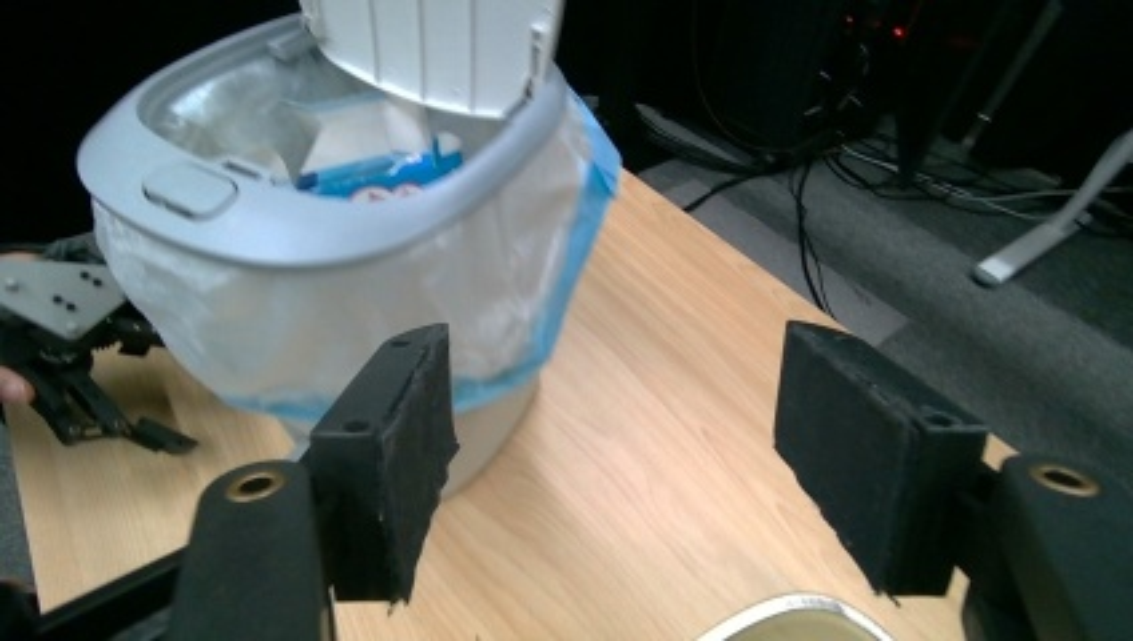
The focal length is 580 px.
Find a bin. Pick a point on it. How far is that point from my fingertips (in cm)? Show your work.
Where the fingertips would meet: pixel (611, 354), depth ≈ 11.2 cm
Bin: pixel (348, 252), depth ≈ 21.0 cm
Forward = object depth - fingertip depth = 21.0 - 11.2 = 9.8 cm
Right of the fingertips ≈ -8.7 cm
Down from the fingertips ≈ -3.1 cm
Distance = √(forward² + right² + down²) = √(9.8² + (-8.7)² + (-3.1)²) = 13.5 cm
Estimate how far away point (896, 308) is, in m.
1.464
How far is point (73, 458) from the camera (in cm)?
41.4
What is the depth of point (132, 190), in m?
0.224
